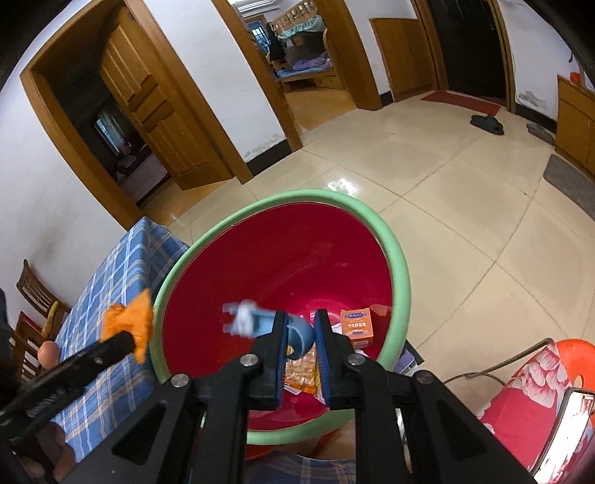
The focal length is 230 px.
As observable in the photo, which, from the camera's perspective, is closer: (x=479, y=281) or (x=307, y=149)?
(x=479, y=281)

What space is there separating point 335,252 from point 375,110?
2024mm

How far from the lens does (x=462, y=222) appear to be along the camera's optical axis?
72.1cm

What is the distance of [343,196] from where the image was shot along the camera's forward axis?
0.203 meters

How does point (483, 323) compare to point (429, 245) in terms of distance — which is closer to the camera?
point (483, 323)

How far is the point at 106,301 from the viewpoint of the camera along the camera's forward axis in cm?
26.5

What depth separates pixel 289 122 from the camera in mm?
1439

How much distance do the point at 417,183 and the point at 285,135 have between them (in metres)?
1.014

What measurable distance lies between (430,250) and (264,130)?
4.293ft

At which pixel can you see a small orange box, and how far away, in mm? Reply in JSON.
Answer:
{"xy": [357, 324], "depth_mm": 312}

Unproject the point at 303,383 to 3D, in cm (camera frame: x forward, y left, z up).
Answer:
(30.9, -0.8, -18.8)

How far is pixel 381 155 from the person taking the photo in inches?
46.26

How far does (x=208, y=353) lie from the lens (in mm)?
252

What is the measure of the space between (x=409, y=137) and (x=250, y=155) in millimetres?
1086

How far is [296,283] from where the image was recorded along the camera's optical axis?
36.1 centimetres

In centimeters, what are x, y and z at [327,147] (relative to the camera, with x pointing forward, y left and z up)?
(146.2, -20.5, 78.4)

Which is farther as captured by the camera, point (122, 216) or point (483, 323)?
point (122, 216)

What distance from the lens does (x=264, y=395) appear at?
65 mm
